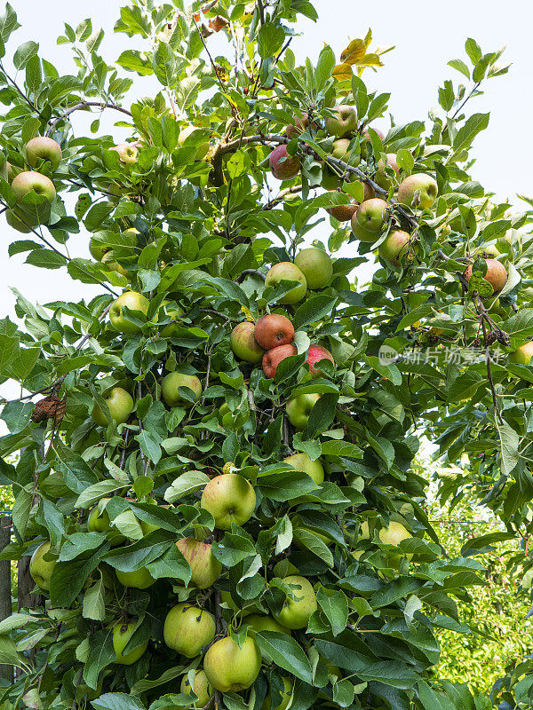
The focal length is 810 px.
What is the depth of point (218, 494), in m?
1.118
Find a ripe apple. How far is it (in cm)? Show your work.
Position in the image: (232, 665)
Endpoints: (207, 676), (259, 652)
Size in pixels = √((259 − 207)² + (676 − 652)²) = 57 px
Actual size ≈ 7.6 cm
Distance = focal length × actual size ÷ size in pixels = 810 × 7.6 ÷ 57 = 108.0 cm
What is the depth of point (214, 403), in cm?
132.3
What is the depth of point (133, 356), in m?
1.276
